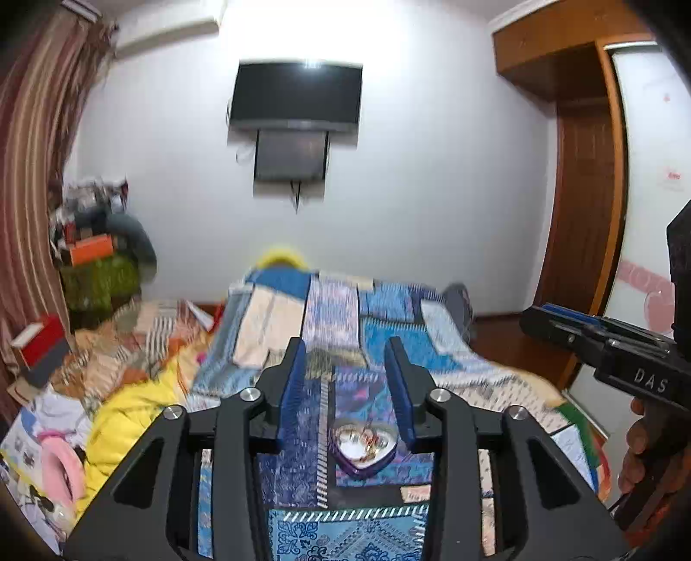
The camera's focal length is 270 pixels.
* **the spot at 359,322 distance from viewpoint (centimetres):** 81
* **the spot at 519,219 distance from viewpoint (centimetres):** 177
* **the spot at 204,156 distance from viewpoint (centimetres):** 130
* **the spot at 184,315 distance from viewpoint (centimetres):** 92
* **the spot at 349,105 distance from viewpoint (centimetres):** 128
